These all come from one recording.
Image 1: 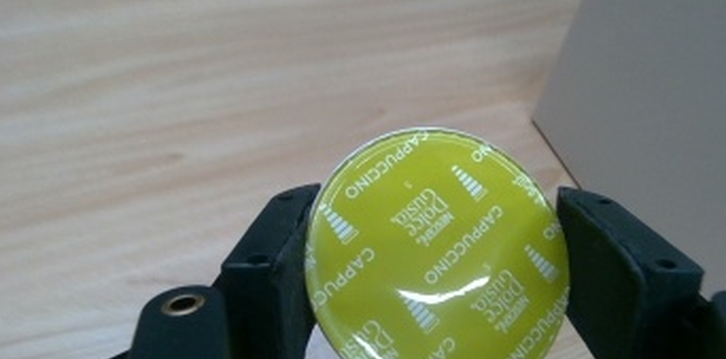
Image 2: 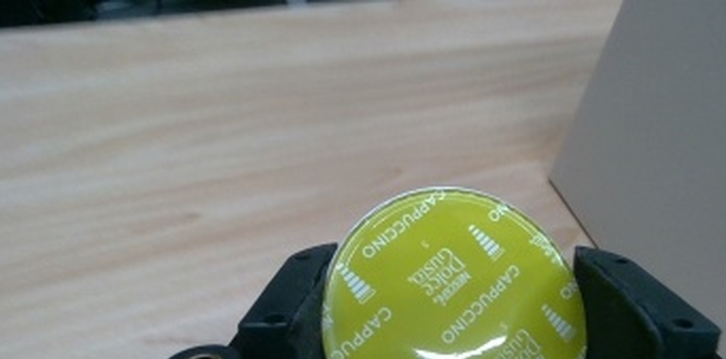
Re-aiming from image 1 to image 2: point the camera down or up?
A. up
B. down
A. up

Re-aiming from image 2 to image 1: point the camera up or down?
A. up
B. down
B. down

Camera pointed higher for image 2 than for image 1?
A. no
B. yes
B. yes

